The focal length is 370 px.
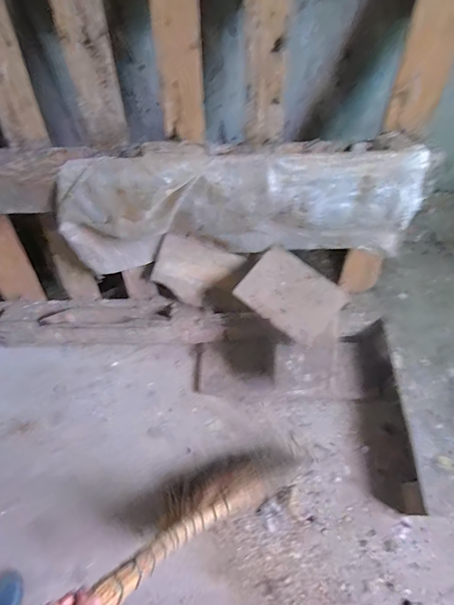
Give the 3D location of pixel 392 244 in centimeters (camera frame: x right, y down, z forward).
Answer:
(43.6, -15.3, 98.5)

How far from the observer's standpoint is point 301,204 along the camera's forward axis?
881 millimetres

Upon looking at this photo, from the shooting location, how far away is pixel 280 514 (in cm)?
101.6

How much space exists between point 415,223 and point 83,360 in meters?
1.204

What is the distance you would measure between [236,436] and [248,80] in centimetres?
93.0

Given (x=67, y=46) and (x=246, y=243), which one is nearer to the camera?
(x=67, y=46)

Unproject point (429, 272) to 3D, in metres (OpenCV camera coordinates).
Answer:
(0.683, -0.103, 1.266)

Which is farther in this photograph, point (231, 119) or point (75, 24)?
point (231, 119)

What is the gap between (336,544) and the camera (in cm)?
98.9

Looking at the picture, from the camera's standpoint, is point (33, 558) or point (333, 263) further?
point (333, 263)

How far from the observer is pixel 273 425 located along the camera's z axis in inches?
44.48

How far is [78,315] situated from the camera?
119.6 cm

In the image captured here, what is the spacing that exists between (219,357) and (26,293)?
692mm

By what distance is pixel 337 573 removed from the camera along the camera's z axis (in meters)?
0.959

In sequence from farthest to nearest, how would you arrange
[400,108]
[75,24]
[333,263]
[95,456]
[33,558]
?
1. [333,263]
2. [95,456]
3. [33,558]
4. [400,108]
5. [75,24]

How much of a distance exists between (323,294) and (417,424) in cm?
45.3

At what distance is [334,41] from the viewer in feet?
2.794

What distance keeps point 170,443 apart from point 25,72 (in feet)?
3.222

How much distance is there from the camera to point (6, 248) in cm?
108.5

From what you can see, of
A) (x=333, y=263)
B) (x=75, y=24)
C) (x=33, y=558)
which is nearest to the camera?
(x=75, y=24)

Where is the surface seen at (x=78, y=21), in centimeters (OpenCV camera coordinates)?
(-28.1, -53.1, 70.7)

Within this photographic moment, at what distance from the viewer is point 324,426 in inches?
44.43

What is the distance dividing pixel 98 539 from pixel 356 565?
26.39 inches
